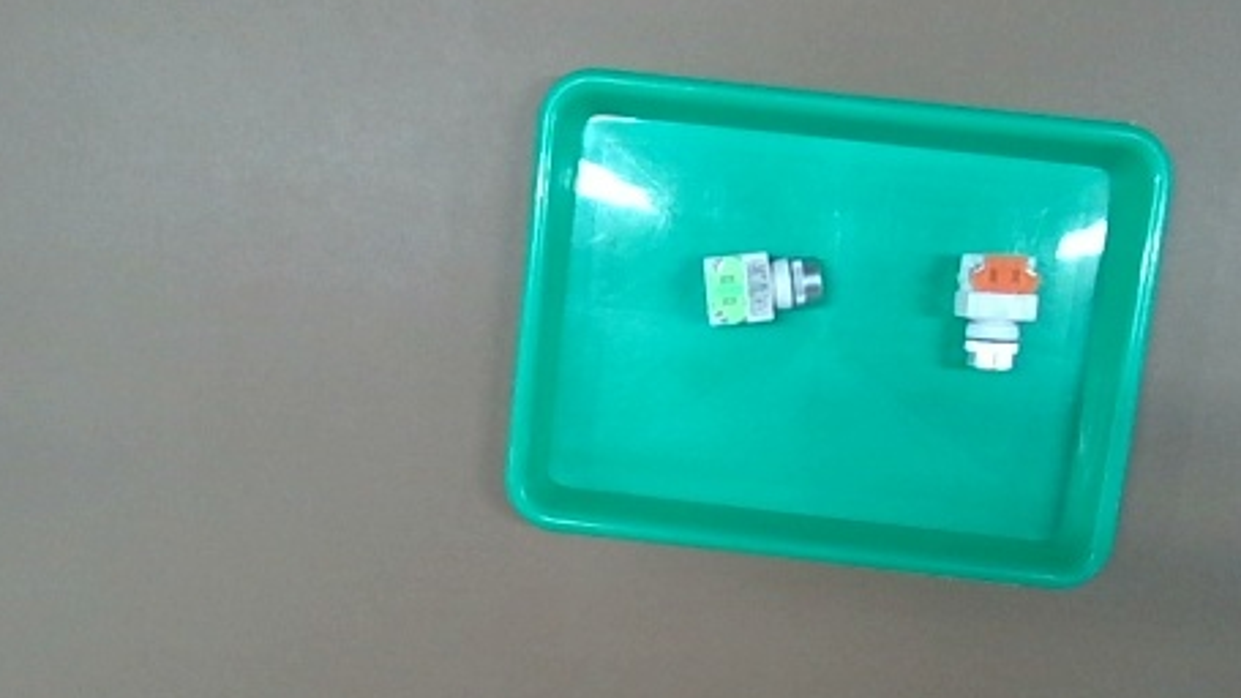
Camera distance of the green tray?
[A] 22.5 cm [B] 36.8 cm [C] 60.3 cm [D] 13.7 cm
C
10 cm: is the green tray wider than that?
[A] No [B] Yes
B
